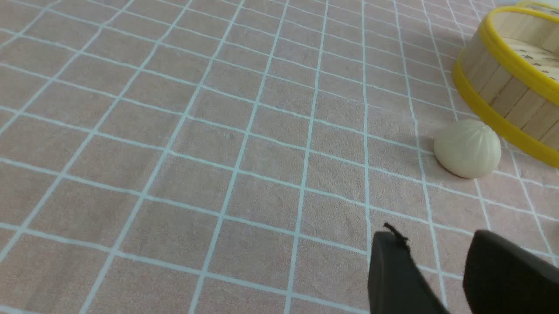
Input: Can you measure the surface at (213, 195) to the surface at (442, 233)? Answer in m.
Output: 0.167m
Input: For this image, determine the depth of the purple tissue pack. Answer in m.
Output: not in view
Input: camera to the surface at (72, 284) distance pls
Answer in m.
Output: 0.189m
